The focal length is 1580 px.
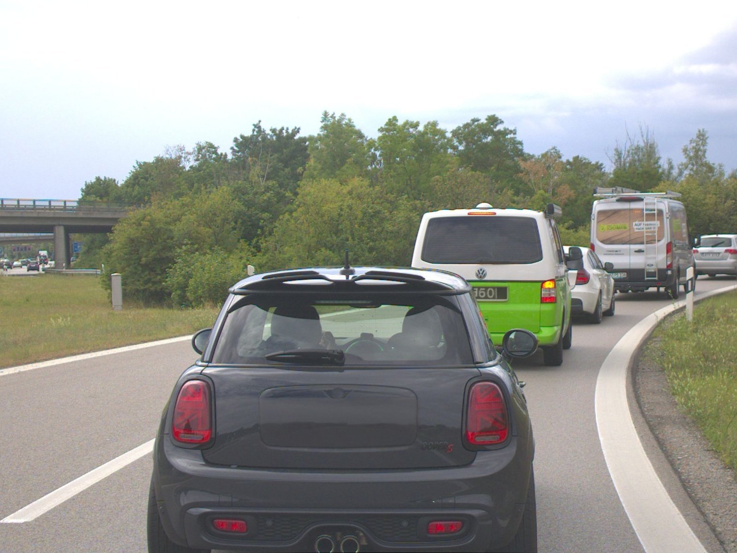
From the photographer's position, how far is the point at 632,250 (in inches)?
1468

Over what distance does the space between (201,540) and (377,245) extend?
163 feet

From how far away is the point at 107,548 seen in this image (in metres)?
7.95

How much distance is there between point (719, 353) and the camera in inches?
820

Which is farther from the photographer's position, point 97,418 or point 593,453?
point 97,418

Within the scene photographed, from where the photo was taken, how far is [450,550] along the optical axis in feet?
21.4

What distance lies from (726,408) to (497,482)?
7412mm

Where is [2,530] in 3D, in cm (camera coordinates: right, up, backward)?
(-197, -136, -856)

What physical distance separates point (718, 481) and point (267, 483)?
490 cm

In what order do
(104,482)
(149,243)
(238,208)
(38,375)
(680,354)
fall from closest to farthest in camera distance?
(104,482)
(38,375)
(680,354)
(149,243)
(238,208)

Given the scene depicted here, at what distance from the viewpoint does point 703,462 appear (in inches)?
456

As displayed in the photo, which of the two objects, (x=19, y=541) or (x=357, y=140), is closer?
(x=19, y=541)

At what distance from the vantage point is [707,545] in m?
8.07

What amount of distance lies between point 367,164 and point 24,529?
62450 mm

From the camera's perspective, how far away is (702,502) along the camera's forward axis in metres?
9.76

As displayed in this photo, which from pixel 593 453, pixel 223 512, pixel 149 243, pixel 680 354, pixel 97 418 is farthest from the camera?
pixel 149 243

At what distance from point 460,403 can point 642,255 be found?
102 feet

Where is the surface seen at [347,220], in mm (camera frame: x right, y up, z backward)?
(-766, 2008, -56997)

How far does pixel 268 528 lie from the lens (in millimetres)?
6569

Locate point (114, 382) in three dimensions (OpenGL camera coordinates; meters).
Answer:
(-2.80, -1.16, -17.37)

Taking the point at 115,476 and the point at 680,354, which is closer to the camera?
the point at 115,476

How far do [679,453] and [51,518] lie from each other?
5.06m

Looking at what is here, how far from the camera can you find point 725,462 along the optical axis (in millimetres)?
11485
